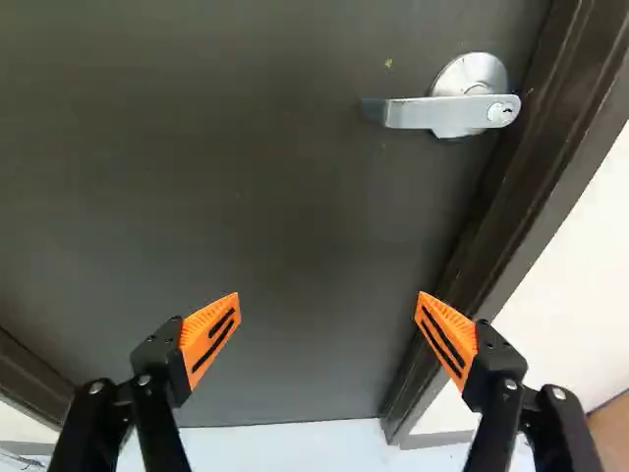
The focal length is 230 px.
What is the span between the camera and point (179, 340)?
0.405ft

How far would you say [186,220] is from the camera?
0.341 m

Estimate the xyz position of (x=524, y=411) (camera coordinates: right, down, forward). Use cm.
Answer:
(9.0, 7.4, 10.2)

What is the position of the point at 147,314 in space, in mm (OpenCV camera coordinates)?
(-343, 134, 460)

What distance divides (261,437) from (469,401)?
0.939 m

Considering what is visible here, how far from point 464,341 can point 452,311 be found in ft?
0.099

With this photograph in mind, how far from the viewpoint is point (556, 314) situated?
1.457ft

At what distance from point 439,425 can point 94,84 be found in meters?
1.094

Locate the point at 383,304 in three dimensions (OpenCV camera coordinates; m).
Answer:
(0.123, 0.118, 0.474)

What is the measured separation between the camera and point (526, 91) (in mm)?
253

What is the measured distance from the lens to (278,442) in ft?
2.585

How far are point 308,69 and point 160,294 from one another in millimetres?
431

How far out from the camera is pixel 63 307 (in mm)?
440

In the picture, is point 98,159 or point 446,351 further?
point 98,159

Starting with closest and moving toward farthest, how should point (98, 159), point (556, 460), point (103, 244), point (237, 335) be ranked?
point (556, 460), point (98, 159), point (103, 244), point (237, 335)

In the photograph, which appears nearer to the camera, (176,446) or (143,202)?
(176,446)

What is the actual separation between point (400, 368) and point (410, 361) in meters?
0.075

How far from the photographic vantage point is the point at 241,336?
20.16 inches

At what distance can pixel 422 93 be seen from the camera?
26.1 cm

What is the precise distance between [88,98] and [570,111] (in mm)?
495

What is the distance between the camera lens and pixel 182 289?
421 millimetres

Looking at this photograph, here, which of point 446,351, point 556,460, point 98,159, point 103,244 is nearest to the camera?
point 556,460

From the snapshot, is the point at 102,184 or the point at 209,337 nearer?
the point at 209,337
